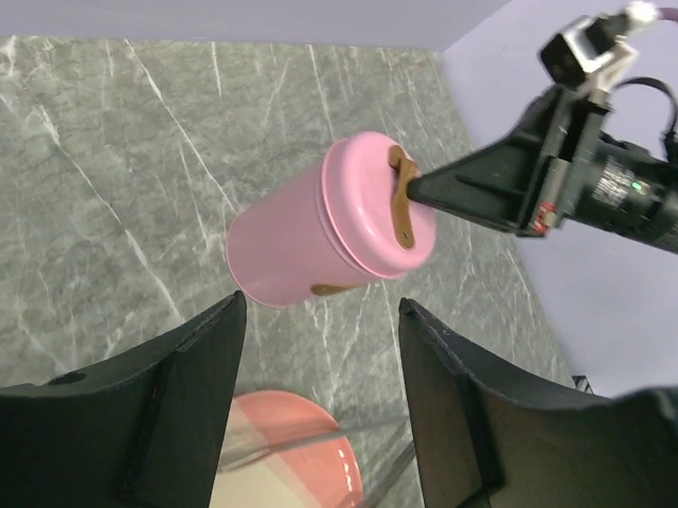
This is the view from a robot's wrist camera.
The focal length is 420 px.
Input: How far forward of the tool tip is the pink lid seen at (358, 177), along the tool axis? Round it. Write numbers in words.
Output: thirteen centimetres
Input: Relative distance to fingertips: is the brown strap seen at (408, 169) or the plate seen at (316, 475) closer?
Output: the brown strap
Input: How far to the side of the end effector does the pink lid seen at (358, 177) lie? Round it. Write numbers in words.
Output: right by two centimetres
